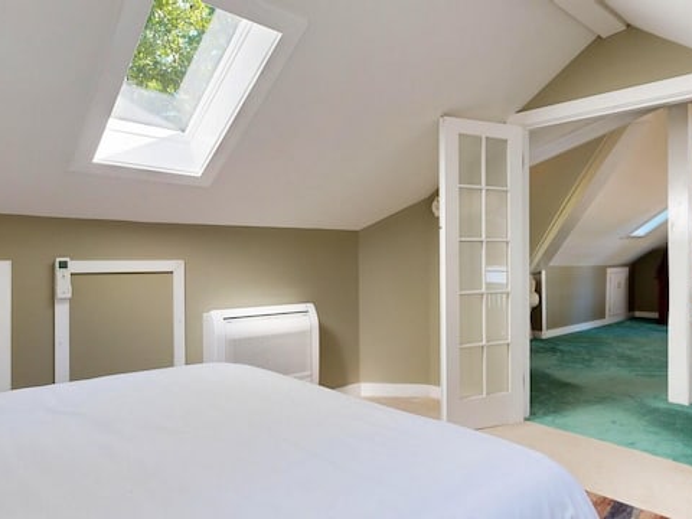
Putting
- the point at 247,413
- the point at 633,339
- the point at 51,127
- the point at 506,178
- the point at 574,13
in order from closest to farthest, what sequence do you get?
the point at 247,413, the point at 51,127, the point at 574,13, the point at 506,178, the point at 633,339

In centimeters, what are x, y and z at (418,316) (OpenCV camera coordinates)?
(56, 43, 381)

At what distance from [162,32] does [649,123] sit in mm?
4213

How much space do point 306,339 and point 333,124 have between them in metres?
1.45

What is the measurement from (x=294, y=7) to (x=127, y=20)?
0.60 metres

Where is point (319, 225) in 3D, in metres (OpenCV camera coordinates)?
(-0.18, -0.24, 3.64)

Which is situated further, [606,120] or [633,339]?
[633,339]

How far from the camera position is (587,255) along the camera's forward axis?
6.70 meters

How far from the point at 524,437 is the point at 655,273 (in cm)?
633

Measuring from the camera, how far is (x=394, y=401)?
3.73 metres

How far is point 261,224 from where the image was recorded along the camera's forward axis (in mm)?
3344

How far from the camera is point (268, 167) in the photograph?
280cm

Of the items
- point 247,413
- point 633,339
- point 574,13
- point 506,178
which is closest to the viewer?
point 247,413

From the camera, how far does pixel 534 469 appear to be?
3.44ft

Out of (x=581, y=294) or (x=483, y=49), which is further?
(x=581, y=294)

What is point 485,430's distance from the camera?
119 inches

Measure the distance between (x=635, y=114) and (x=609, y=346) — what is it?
3.10 m

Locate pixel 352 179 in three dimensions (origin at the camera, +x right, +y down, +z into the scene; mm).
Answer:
(46, -503, 3185)

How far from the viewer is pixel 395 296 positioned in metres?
3.85

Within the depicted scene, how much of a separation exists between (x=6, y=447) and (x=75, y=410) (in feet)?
0.91

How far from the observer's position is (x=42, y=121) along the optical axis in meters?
2.11

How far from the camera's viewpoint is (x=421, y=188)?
11.8ft
